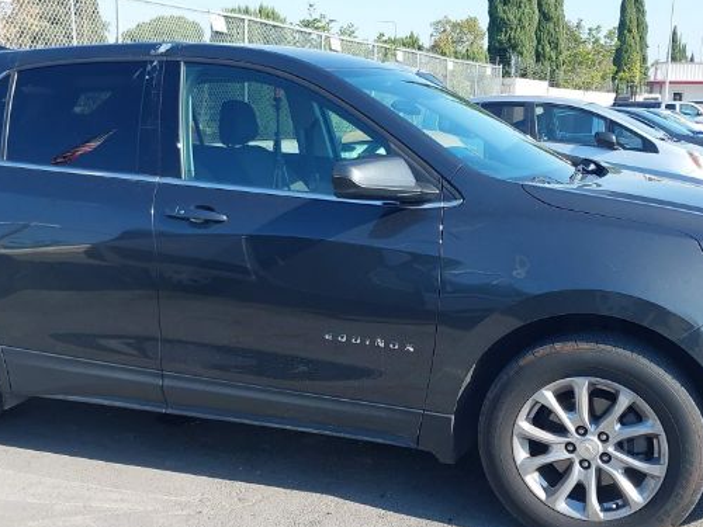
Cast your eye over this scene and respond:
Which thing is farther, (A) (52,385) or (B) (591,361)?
(A) (52,385)

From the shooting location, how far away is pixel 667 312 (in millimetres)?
3352

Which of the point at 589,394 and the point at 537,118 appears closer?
the point at 589,394

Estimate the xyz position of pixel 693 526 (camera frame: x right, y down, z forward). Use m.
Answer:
(1.38, 1.06, 3.76)

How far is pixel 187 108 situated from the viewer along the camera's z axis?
4219mm

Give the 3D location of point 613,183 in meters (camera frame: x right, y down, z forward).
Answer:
(1.11, -0.34, 4.02)

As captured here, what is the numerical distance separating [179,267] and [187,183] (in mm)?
369

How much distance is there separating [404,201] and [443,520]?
1.32 meters

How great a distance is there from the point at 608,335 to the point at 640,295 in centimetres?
22

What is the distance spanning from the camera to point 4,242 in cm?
432

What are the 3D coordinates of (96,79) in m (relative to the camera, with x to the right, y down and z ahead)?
(-1.17, -0.84, 4.40)

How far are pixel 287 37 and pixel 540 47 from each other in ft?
131

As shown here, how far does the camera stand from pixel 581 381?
11.4 feet

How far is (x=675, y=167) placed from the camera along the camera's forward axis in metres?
9.96

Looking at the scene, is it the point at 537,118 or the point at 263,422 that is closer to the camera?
the point at 263,422

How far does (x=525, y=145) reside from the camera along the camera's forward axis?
4.60 metres

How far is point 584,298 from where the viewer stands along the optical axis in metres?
3.43

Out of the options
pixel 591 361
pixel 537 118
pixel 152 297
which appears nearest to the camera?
pixel 591 361

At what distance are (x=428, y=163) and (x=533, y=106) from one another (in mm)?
7357

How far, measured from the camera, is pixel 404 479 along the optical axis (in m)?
4.25

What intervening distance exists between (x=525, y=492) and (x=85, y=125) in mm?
2535

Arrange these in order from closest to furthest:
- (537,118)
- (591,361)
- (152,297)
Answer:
(591,361) < (152,297) < (537,118)

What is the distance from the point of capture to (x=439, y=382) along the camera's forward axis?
3.68 metres
